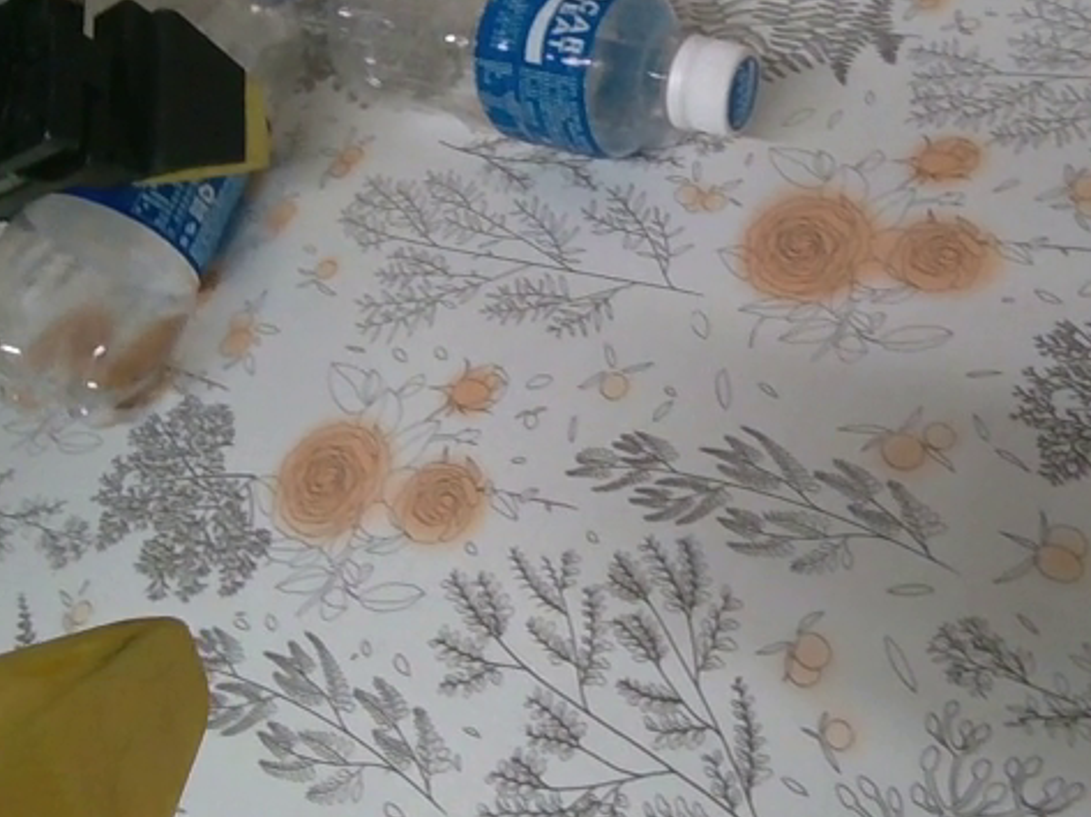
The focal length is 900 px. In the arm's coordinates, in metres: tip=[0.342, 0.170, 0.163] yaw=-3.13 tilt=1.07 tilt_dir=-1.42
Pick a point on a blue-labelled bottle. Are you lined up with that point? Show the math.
Blue-labelled bottle: pixel (589, 45)
Going straight down, the gripper lands at: (797, 810)
Offset right in the image: about -0.036 m
Offset up in the image: about 0.210 m
Image right, in the arm's axes = (cos(yaw), sin(yaw)) = (cos(-3.13), sin(-3.13)) = (-1.000, -0.012)
Image up, in the arm's axes = (-sin(yaw), cos(yaw)) = (0.012, -1.000)
Move = offset right * image right + offset up * image up = -0.036 * (-1.000, -0.012) + 0.210 * (0.012, -1.000) = (0.039, -0.210) m
New position = tip + move = (0.342, 0.170) + (0.039, -0.210) = (0.381, -0.040) m
Distance to move = sqrt(0.039^2 + (-0.210)^2) = 0.214 m
Lined up (within 0.02 m)? 0.214 >= 0.02, so no
